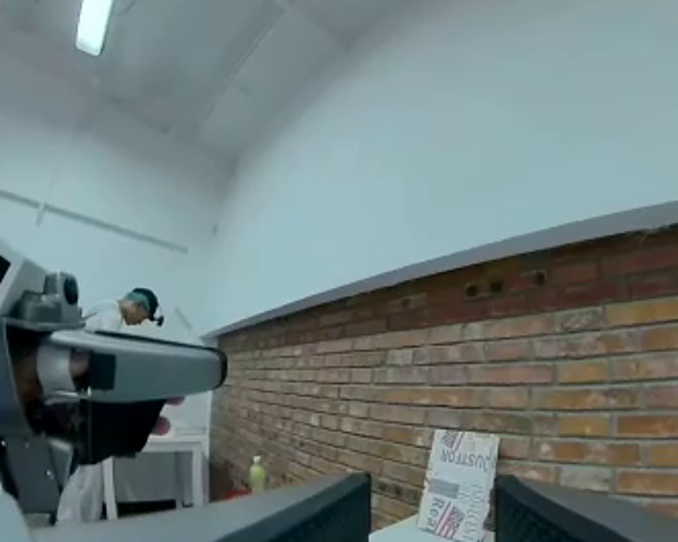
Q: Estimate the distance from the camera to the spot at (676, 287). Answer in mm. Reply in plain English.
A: It's 377 millimeters away.
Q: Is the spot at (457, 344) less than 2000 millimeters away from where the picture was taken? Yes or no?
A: yes
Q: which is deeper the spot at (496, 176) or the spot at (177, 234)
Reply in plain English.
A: That's the spot at (177, 234).
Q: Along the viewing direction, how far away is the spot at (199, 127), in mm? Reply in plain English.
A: I'd estimate 2820 millimeters.
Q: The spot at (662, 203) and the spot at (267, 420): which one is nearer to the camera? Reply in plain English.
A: Should be the spot at (662, 203).
